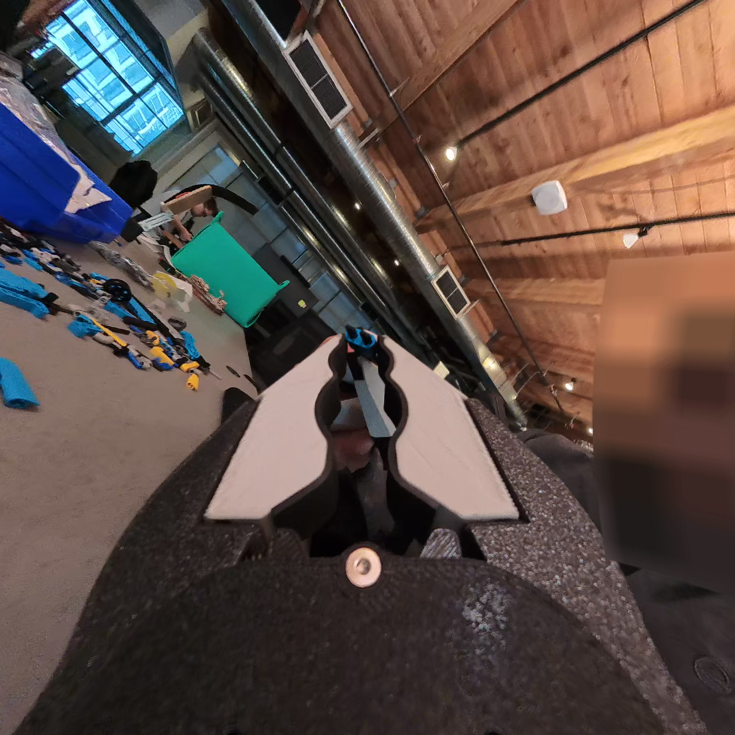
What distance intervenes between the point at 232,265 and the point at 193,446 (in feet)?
4.07

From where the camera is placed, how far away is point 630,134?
216.5cm

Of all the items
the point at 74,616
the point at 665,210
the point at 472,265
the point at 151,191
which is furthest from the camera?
the point at 472,265

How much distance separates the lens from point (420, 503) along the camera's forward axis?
0.224 ft

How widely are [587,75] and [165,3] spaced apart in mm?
5166

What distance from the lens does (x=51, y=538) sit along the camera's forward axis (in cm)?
14.0

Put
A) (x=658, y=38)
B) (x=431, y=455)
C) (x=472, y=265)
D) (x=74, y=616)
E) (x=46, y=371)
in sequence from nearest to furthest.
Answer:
(x=431, y=455) < (x=74, y=616) < (x=46, y=371) < (x=658, y=38) < (x=472, y=265)

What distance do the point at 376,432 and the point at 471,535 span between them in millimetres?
124

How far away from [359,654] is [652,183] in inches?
132.13

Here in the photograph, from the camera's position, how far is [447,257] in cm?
472.1

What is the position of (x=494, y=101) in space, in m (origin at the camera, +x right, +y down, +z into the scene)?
(1.086, -2.285, 2.646)

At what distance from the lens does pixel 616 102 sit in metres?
2.09

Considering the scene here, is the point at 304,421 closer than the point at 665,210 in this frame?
Yes

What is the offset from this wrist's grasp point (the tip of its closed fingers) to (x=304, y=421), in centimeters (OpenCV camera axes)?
(-1.7, 2.9, -6.7)

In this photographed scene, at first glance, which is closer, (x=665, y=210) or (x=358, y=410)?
(x=358, y=410)

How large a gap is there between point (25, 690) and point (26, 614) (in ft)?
0.08

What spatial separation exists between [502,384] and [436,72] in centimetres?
398.7

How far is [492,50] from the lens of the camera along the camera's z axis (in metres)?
2.37

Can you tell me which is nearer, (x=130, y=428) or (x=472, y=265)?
(x=130, y=428)

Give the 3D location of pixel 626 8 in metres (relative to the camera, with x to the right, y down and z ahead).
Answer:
(1.468, -2.036, 1.748)

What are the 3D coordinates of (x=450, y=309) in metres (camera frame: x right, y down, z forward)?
(1.152, -0.803, 4.268)

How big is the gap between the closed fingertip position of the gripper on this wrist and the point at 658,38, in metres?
2.96

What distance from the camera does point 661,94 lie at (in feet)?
6.27

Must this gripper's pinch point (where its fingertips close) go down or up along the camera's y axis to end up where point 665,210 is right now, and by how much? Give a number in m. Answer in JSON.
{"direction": "up", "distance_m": 1.171}

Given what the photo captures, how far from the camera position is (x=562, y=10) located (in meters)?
1.94

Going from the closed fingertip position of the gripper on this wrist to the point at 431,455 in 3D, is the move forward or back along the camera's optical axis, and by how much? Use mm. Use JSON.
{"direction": "back", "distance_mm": 76}

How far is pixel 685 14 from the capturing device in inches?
63.98
